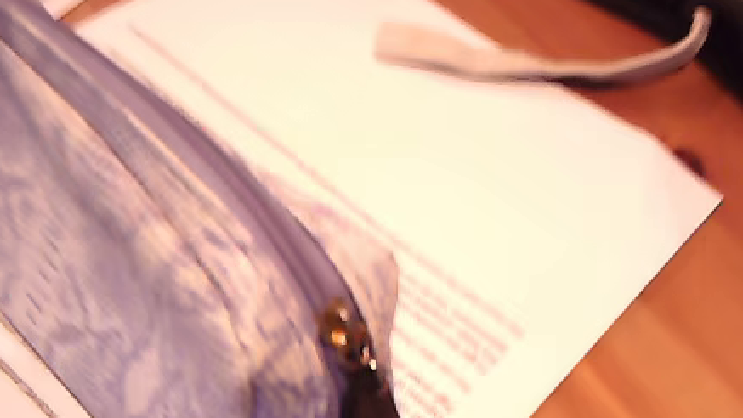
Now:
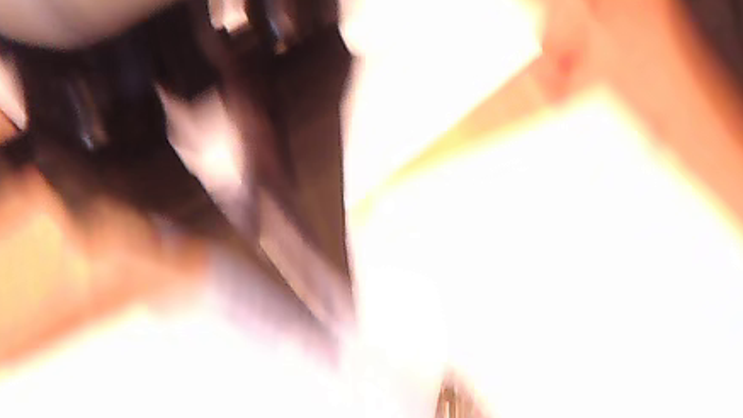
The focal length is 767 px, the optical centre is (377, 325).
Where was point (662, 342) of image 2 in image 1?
[432, 117]
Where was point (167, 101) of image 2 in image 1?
out of view
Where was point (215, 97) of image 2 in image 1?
out of view
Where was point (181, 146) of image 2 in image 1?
out of view
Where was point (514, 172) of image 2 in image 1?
out of view
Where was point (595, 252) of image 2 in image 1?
[349, 43]
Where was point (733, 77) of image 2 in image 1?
out of view
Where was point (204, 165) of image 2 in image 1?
out of view
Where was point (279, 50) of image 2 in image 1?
out of view
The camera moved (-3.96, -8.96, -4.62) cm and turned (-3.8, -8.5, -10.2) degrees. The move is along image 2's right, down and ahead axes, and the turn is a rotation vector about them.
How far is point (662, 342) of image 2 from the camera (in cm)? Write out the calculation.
In image 1: (432, 117)
Lens distortion: small
Corrected for the turn = (432, 117) rotated by (3.8, 8.5, 10.2) degrees = (593, 79)
Disparity in y = 79 - 342 = -263 px
Pixels from centre = 79 - 325 = -246 px
Depth = (focal length * move down - pixels from centre * move ahead) / disparity = (767 * (-8.96) - (-246) * (-4.62)) / (-263) = (-6872.32 - 1136.52) / (-263) = -8008.84 / (-263) = 30.5 cm
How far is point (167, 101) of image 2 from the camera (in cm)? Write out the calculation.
In image 1: out of view, so can't triangulate
Estimated depth ≈ 16.3 cm
